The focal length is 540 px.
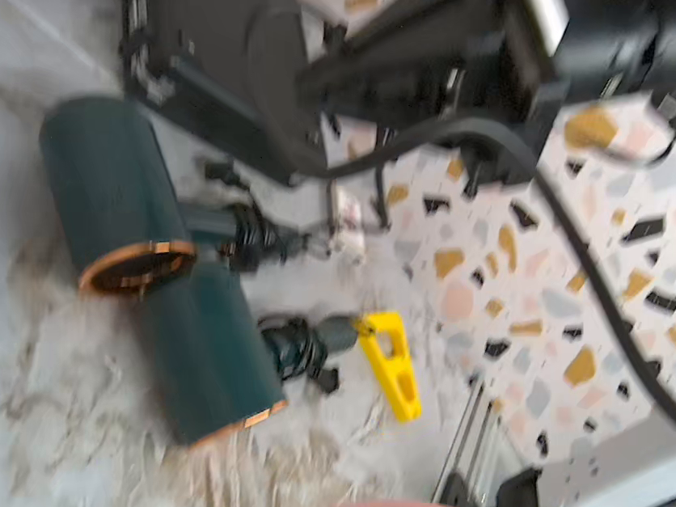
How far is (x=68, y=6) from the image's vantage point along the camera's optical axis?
0.483 metres

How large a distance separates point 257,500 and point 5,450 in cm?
18.2

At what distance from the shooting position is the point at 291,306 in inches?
21.61

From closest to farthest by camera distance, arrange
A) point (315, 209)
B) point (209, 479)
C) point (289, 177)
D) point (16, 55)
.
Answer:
point (209, 479)
point (16, 55)
point (289, 177)
point (315, 209)

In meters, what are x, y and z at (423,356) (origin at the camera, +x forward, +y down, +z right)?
(0.730, 0.135, 0.120)

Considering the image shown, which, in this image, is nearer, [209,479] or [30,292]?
[30,292]

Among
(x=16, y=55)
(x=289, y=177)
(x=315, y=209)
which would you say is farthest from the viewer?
(x=315, y=209)

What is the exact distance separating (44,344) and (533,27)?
0.319 m

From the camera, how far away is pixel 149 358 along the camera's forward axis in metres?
0.399

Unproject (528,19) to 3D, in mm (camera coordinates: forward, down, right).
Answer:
(226, -89, 80)

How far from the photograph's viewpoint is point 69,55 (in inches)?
18.21

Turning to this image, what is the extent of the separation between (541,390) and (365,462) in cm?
42.0

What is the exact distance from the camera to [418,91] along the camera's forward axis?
0.253 m

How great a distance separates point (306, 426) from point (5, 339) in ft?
0.829

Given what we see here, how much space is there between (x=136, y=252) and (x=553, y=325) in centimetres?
64.6

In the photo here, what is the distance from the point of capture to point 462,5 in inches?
9.30

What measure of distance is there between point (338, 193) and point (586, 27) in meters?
0.465

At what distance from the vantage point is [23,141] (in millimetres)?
398

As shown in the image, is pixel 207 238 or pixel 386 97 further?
pixel 207 238

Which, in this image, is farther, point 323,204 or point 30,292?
point 323,204

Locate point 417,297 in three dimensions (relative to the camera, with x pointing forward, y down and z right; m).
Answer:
(0.792, 0.064, 0.121)

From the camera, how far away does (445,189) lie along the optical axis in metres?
0.800

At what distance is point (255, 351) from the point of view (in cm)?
38.0
